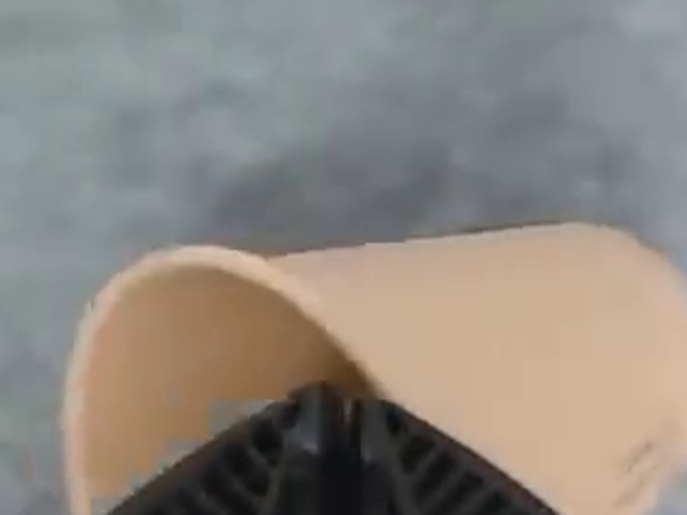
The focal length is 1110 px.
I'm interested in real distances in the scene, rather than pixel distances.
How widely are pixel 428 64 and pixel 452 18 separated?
0.036 ft

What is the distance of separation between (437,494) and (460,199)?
113 millimetres

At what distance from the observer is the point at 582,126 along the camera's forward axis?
22.6cm

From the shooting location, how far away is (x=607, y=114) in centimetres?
22.8

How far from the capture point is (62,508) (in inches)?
7.41

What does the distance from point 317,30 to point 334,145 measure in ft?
0.072

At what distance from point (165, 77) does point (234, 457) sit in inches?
3.97

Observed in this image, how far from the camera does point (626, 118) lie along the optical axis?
22.9 cm

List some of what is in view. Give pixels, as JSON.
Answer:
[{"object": "held paper cup", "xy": [528, 351]}]

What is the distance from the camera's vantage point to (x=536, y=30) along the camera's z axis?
0.224 meters

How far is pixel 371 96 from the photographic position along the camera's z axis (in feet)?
0.694

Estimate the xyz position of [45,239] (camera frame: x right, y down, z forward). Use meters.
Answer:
(-0.050, -0.003, 0.192)

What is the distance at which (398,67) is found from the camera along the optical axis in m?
0.213

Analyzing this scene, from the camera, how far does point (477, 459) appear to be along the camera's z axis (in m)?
0.113

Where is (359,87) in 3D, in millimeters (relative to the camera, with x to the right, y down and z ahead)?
(3, -32, 211)
